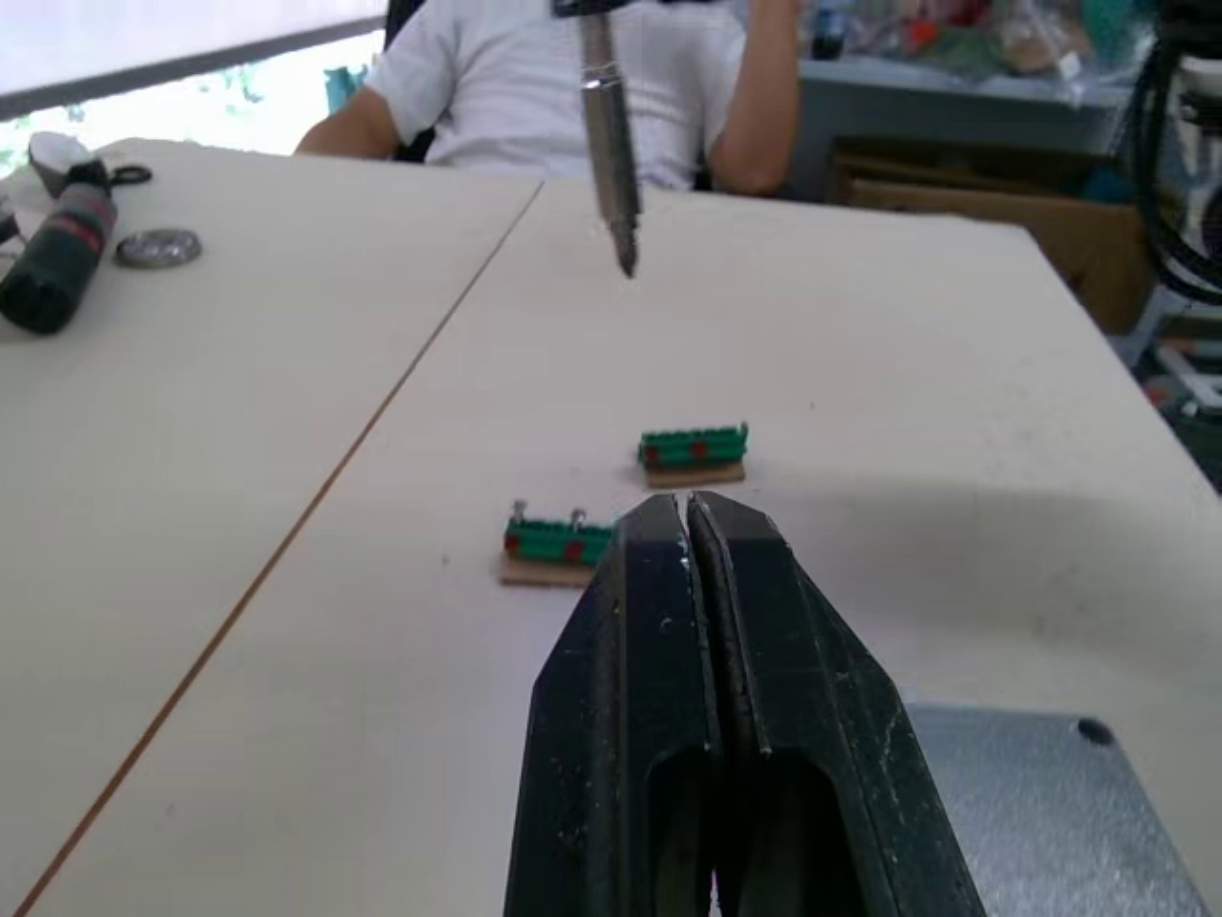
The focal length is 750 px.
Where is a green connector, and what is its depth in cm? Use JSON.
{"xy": [676, 447], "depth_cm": 32.4}
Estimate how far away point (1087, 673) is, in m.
0.256
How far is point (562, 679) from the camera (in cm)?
6.7
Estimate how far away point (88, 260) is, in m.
0.424
